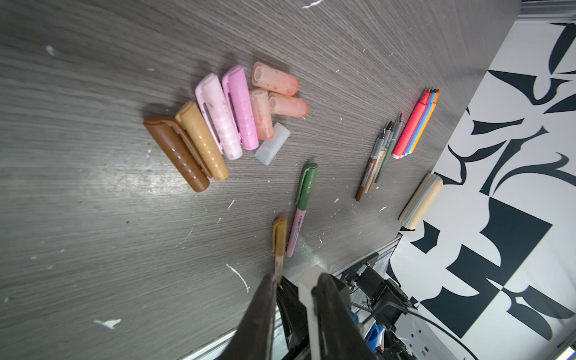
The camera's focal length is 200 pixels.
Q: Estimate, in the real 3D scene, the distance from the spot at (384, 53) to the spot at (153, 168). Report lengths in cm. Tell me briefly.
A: 26.7 centimetres or so.
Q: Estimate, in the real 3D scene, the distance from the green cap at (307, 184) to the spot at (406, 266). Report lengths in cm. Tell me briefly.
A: 76.5 centimetres or so.
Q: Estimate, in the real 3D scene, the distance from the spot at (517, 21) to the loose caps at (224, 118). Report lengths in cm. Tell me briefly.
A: 89.7 centimetres or so.
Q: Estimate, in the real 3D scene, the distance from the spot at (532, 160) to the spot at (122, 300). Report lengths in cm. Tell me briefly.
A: 90.6 centimetres or so.
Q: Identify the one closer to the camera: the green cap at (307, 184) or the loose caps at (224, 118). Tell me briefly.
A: The loose caps is nearer.
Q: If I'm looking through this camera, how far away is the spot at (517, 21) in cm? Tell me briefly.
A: About 57.8 centimetres from the camera.
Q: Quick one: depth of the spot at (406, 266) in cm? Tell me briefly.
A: It's 78.6 centimetres away.
